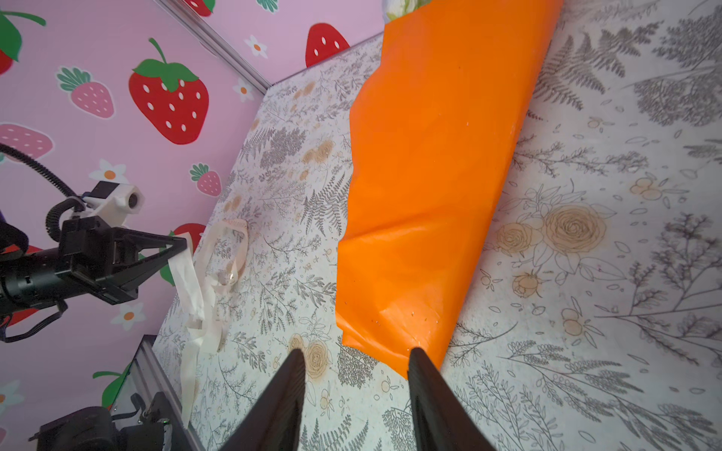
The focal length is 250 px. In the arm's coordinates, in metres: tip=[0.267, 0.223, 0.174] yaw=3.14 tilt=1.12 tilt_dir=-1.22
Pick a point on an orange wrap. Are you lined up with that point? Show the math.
Orange wrap: at (440, 107)
Going straight down, the gripper lands at: (469, 371)
Offset right in the image: about 0.036 m, ignoring height (the point only appears left of the landing spot because of the viewpoint)
Offset up in the image: about 0.240 m
Image right, in the arm's axes = (cos(yaw), sin(yaw)) = (cos(3.14), sin(3.14)) = (-1.000, 0.002)
Image up, in the arm's axes = (-sin(yaw), cos(yaw)) = (-0.002, -1.000)
Move = offset right * image right + offset up * image up = 0.036 * (-1.000, 0.002) + 0.240 * (-0.002, -1.000) = (-0.036, -0.240) m
Goal = tip + move = (0.267, 0.223) + (-0.036, -0.240) = (0.231, -0.017) m
Length of the move = sqrt((-0.036)^2 + (-0.240)^2) = 0.243 m
Lined up (within 0.02 m)? 0.243 >= 0.02, so no
